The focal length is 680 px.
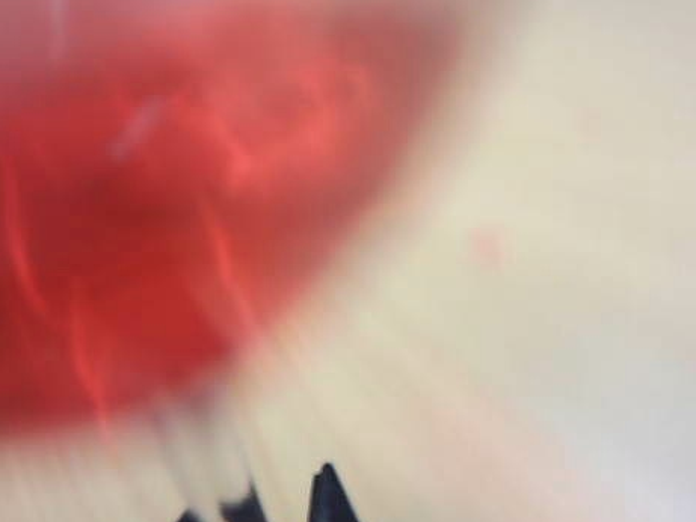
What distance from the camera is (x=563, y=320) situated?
20.0 cm

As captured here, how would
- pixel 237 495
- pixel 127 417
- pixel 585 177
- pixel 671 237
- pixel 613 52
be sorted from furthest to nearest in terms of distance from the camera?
pixel 613 52, pixel 585 177, pixel 671 237, pixel 127 417, pixel 237 495

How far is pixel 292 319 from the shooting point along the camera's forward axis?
224mm

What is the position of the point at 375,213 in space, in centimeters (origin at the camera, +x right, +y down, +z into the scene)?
(1.1, -1.9, 26.8)

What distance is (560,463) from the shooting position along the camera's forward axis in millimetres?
163

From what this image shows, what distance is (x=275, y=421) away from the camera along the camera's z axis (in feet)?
0.622

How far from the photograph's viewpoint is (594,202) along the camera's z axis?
0.246 m

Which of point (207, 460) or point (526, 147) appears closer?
point (207, 460)

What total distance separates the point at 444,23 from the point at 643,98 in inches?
6.64

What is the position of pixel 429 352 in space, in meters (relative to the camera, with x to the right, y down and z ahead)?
(0.024, 0.026, 0.200)

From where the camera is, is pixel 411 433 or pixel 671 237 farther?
pixel 671 237

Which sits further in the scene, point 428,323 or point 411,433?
point 428,323

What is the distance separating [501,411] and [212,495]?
0.250 feet

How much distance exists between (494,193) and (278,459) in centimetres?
13.5

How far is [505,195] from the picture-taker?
10.25 inches

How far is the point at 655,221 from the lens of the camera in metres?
0.230

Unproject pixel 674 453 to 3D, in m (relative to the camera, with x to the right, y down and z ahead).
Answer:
(0.074, 0.043, 0.159)

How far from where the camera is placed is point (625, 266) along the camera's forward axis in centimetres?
21.4

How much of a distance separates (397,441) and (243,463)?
0.040 metres

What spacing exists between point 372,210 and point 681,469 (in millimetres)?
146

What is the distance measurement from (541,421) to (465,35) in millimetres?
297

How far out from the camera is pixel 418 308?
8.52 inches

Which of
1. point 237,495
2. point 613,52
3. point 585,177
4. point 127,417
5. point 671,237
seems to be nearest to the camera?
point 237,495
